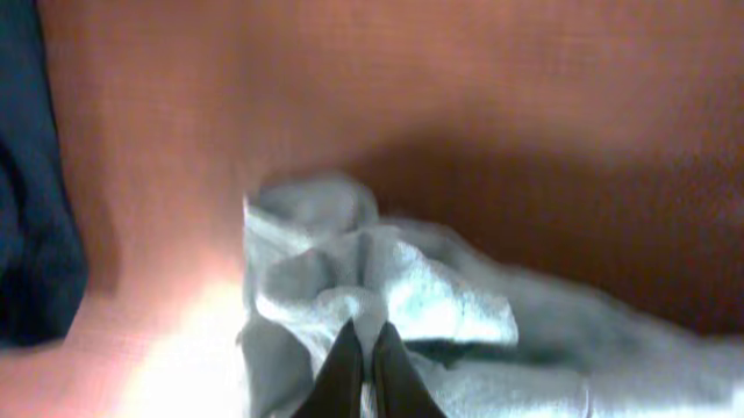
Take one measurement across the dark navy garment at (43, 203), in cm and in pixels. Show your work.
True size ≈ 17.8 cm
Opposite edges: (43, 48), (43, 341)
Apparent size = 341 - 48 = 293 px
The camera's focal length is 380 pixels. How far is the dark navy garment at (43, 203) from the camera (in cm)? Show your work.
Depth = focal length × true size / apparent size = 380 × 17.8 / 293 = 23.1 cm
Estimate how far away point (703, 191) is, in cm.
16.4
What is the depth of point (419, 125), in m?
0.183
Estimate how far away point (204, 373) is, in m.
0.256
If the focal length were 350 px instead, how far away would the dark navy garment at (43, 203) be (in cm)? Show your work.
Depth = focal length × true size / apparent size = 350 × 17.8 / 293 = 21.3 cm
